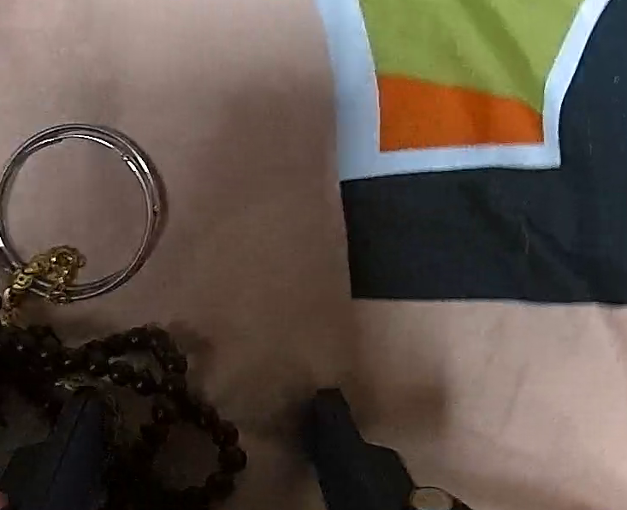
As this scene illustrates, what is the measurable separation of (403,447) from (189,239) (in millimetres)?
76

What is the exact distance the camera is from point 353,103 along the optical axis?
142 millimetres

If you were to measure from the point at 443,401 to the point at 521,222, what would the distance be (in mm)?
54

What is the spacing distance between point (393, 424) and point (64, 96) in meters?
0.123

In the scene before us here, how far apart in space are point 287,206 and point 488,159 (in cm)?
5.9

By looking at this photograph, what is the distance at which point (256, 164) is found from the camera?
14.1cm

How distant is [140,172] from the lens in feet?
0.441

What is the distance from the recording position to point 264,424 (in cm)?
11.7

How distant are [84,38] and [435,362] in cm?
13.0

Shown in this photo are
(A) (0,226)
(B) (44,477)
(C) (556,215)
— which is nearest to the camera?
(B) (44,477)

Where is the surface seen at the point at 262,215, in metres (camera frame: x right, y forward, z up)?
(-0.013, 0.139, 0.011)

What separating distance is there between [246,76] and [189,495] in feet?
0.353

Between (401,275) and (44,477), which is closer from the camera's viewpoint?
(44,477)

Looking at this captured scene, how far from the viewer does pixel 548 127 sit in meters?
0.144

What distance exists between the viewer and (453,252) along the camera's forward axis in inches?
5.50

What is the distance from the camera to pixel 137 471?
4.05 inches

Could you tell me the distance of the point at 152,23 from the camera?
5.26 inches

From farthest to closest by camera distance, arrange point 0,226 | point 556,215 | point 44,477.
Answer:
point 556,215, point 0,226, point 44,477

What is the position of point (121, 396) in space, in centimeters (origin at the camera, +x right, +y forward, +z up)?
(-4.4, 11.3, -3.3)

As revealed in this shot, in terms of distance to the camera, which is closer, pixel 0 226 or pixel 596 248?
pixel 0 226

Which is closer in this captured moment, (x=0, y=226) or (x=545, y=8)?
(x=0, y=226)

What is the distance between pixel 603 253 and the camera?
0.143 meters

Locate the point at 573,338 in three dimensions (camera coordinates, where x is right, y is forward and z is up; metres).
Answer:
(0.076, 0.138, -0.023)
